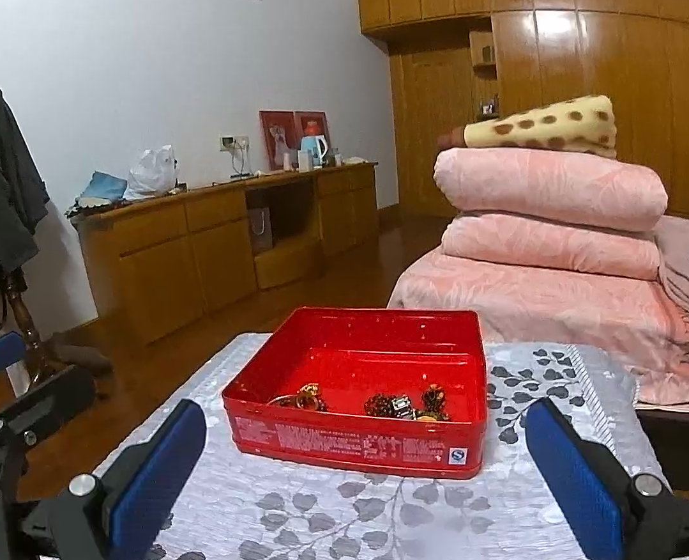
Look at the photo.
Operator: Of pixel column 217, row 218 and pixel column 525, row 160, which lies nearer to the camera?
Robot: pixel column 525, row 160
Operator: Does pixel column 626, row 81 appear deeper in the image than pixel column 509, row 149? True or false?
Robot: true
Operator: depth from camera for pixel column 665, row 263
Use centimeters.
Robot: 78 cm
